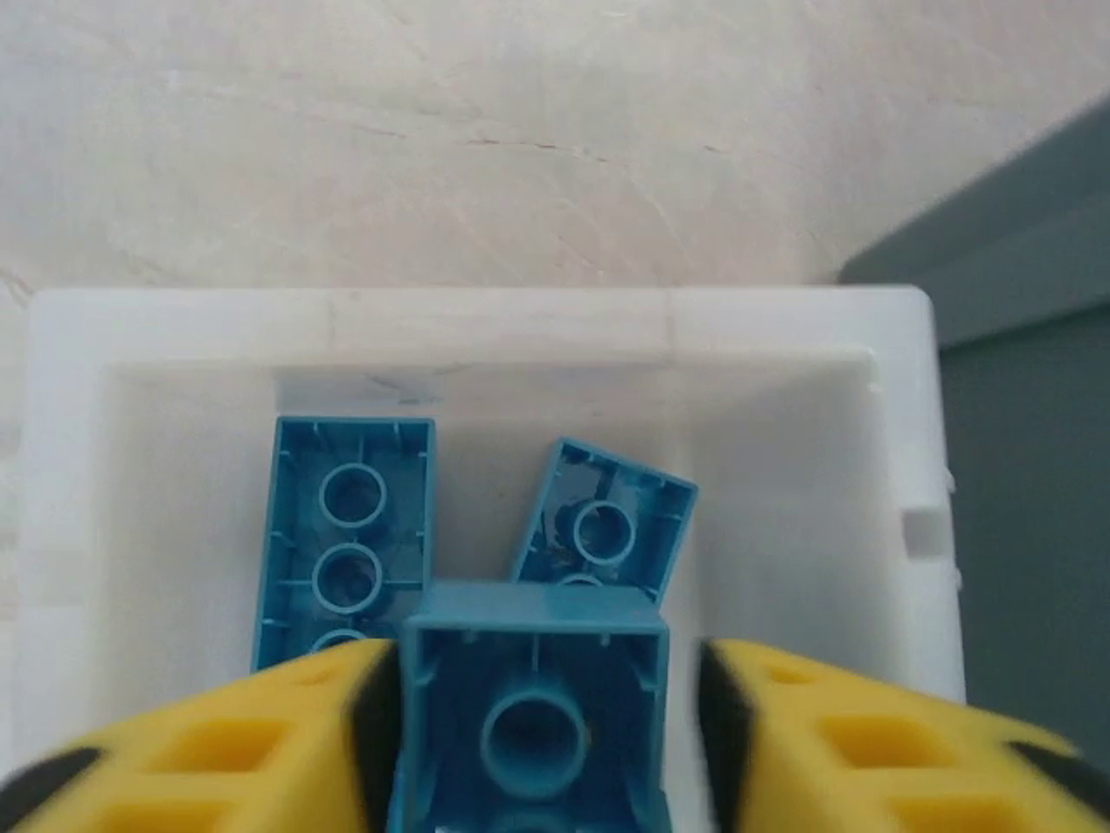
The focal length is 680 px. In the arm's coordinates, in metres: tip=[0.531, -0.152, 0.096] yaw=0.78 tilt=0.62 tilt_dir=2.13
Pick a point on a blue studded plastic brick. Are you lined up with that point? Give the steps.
Blue studded plastic brick: at (535, 686)
Spot straight below the gripper: (550, 676)
Gap right in the picture ~ -0.004 m
Gap up in the picture ~ 0.001 m
Picture right, in the arm's axes = (cos(yaw), sin(yaw)) = (cos(0.78), sin(0.78)) = (0.711, 0.703)
Picture up, in the arm's axes = (-sin(yaw), cos(yaw)) = (-0.703, 0.711)
Move = gap right * picture right + gap up * picture up = -0.004 * (0.711, 0.703) + 0.001 * (-0.703, 0.711) = (-0.004, -0.002) m
Goal = tip + move = (0.531, -0.152) + (-0.004, -0.002) = (0.527, -0.154) m
Length of the move = sqrt((-0.004)**2 + (-0.002)**2) = 0.004 m
Lined up (within 0.02 m)? 0.004 < 0.02, so yes
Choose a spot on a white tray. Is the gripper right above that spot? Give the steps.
White tray: at (469, 321)
Spot straight below the gripper: (550, 676)
Gap right in the picture ~ -0.012 m
Gap up in the picture ~ 0.046 m
Picture right, in the arm's axes = (cos(yaw), sin(yaw)) = (cos(0.78), sin(0.78)) = (0.711, 0.703)
Picture up, in the arm's axes = (-sin(yaw), cos(yaw)) = (-0.703, 0.711)
Move = gap right * picture right + gap up * picture up = -0.012 * (0.711, 0.703) + 0.046 * (-0.703, 0.711) = (-0.041, 0.024) m
Goal = tip + move = (0.531, -0.152) + (-0.041, 0.024) = (0.490, -0.128) m
Length of the move = sqrt((-0.041)**2 + 0.024**2) = 0.048 m
Lined up (within 0.02 m)? 0.048 >= 0.02, so no
